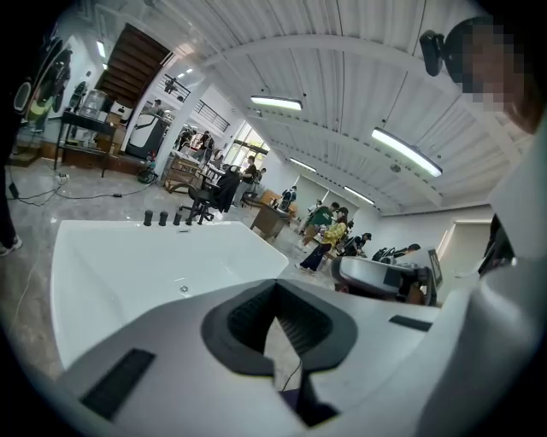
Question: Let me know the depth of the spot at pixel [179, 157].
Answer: 7.0 feet

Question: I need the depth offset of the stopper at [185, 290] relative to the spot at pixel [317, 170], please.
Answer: -11.5 feet

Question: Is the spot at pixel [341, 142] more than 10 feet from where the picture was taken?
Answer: No

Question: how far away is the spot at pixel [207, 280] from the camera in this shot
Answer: 3.2 feet

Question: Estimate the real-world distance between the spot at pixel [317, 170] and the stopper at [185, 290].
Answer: 15.3 feet

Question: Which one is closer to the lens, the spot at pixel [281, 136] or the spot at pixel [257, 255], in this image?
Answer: The spot at pixel [257, 255]

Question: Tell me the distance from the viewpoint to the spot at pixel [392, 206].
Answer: 11.1 feet

